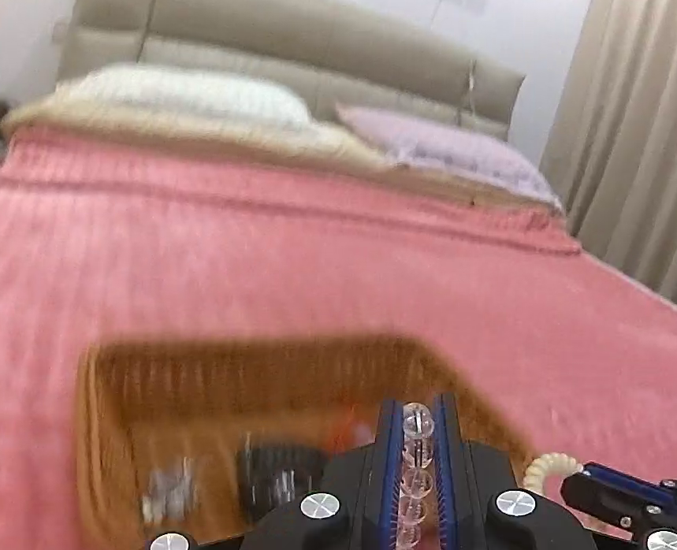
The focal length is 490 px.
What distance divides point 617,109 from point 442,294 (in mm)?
1899

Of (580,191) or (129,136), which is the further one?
(580,191)

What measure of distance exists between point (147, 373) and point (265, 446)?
0.425 feet

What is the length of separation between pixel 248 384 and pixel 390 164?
3.415 ft

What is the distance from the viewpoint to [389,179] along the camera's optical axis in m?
1.313

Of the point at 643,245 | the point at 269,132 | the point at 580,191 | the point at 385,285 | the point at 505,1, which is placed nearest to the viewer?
the point at 385,285

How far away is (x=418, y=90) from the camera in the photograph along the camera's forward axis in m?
1.859

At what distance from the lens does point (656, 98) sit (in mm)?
1756

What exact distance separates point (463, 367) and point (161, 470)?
36.7cm

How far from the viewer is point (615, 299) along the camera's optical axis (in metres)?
0.996

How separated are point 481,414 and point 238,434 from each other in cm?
18.4

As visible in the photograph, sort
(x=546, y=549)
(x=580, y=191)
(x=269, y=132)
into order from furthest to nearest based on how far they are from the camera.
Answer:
(x=580, y=191)
(x=269, y=132)
(x=546, y=549)

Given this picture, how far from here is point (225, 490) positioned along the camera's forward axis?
0.934 feet

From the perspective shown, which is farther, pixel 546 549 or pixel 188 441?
pixel 188 441

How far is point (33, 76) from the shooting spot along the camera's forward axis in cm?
149.6

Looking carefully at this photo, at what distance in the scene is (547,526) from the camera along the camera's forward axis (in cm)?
6.5

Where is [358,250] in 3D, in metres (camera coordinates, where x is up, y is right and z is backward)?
(0.042, 0.036, -0.860)

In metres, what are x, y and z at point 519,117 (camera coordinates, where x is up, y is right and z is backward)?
(0.826, 0.911, -2.293)

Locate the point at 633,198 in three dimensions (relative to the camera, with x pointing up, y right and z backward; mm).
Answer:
(358, 1292, -1851)

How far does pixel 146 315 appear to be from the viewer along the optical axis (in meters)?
0.486

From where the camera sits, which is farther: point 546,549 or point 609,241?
point 609,241

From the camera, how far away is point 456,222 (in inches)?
50.29

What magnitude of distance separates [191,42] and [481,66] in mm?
1211
